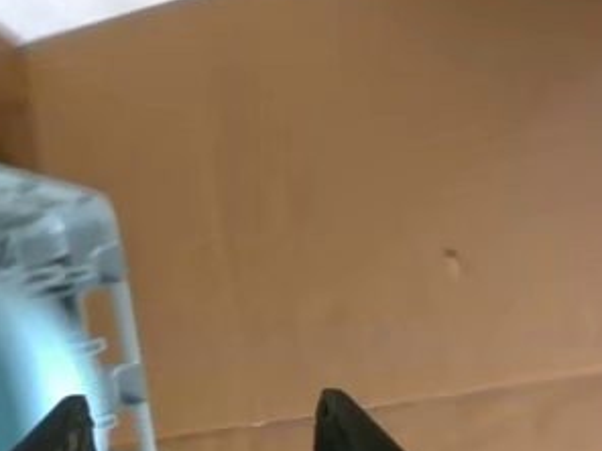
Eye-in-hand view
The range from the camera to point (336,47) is 60.6 cm.
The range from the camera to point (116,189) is 61.2 cm.
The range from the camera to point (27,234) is 49.3 cm.
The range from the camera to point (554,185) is 58.8 cm.
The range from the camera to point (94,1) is 58.0 cm.
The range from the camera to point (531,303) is 58.5 cm.
